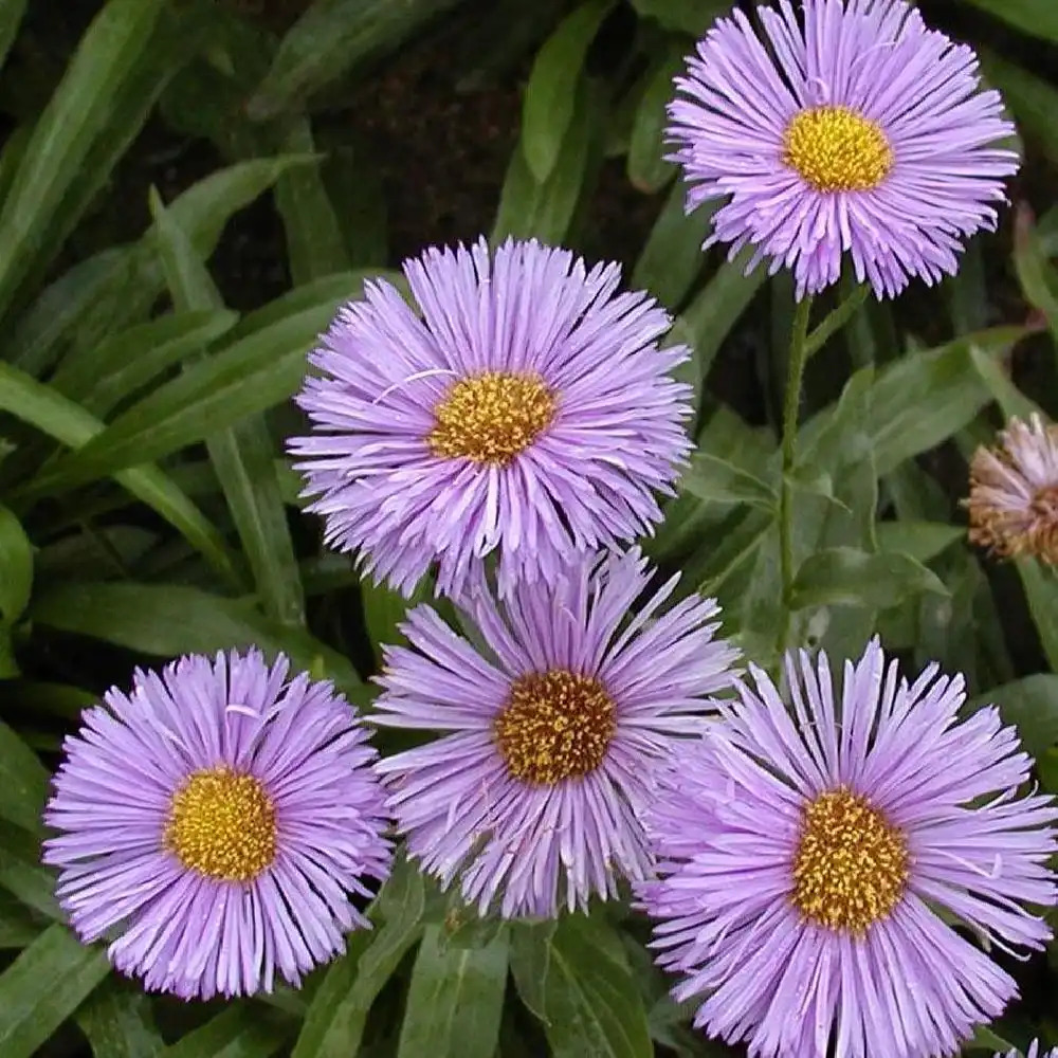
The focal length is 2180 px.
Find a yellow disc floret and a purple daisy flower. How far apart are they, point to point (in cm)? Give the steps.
Yellow disc floret: pixel (847, 863), depth ≈ 23.3 cm
Purple daisy flower: pixel (492, 418), depth ≈ 23.7 cm
Gap across the image ≈ 6.1 cm
Depth gap = 23.7 − 23.3 = 0.4 cm
Straight-line distance = √(gap across the image² + depth gap²) = √(6.1² + 0.4²) = 6.1 cm
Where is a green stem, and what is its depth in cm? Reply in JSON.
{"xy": [789, 462], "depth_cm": 25.7}
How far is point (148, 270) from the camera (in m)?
0.344
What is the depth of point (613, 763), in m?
0.251
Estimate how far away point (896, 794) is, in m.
0.235
